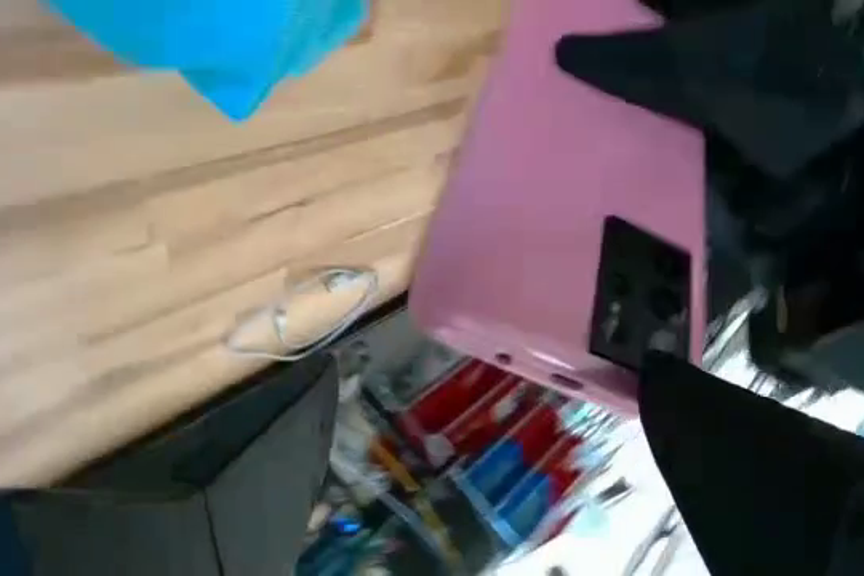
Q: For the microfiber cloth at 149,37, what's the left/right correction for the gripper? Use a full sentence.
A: The TCP must translate sideways to align with the microfiber cloth at 149,37, by 13.5 centimetres left.
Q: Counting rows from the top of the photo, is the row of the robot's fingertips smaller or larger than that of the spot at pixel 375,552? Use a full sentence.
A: The row number is smaller for the robot's fingertips.
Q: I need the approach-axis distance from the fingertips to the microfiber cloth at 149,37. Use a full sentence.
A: Looking down the gripper's axis, the fingertips are behind the microfiber cloth at 149,37 by 14.2 centimetres.
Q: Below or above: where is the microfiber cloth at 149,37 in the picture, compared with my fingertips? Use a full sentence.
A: In the picture, the microfiber cloth at 149,37 is above the fingertips.
